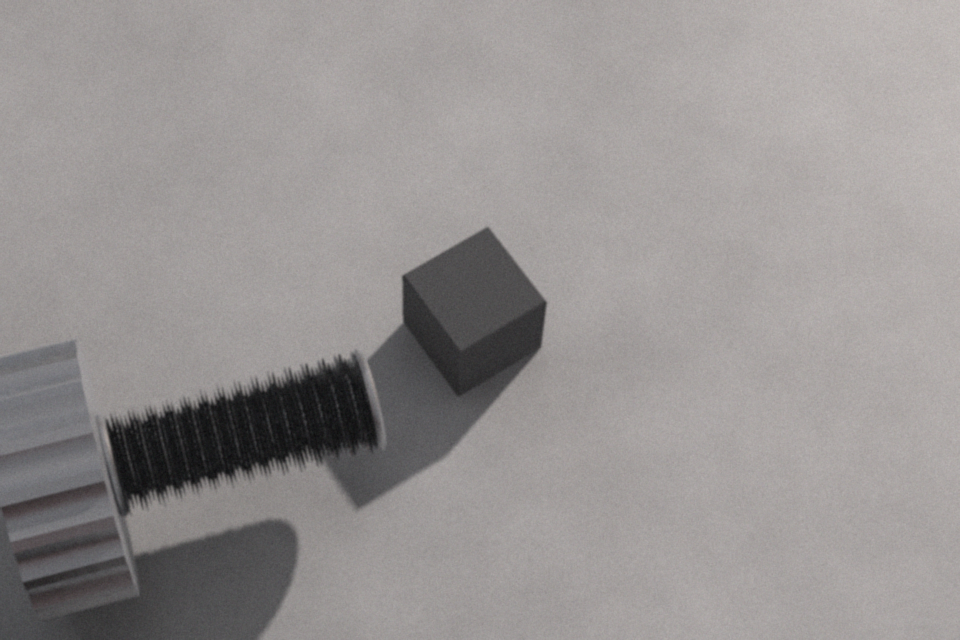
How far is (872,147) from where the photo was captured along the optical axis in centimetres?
41.1

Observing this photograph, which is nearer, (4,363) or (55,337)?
(4,363)

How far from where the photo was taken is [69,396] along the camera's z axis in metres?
0.326

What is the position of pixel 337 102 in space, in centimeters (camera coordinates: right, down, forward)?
(-3.1, -4.7, 41.2)

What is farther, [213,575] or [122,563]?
[213,575]

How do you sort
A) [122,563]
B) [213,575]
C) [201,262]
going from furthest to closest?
[201,262]
[213,575]
[122,563]

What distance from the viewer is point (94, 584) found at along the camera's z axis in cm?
33.2

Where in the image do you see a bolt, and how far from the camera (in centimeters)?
(102, 469), 32.5 centimeters

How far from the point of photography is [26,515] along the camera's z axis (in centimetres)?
32.2

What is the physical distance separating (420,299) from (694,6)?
0.348 ft

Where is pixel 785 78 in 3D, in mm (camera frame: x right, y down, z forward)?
(67, -53, 418)

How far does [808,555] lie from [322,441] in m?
0.097

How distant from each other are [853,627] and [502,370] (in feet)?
0.277

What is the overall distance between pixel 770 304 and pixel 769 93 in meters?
0.052

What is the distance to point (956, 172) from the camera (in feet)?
1.340

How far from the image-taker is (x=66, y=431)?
12.72 inches

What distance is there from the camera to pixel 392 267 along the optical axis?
15.51 inches

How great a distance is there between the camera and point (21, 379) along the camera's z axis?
331 mm
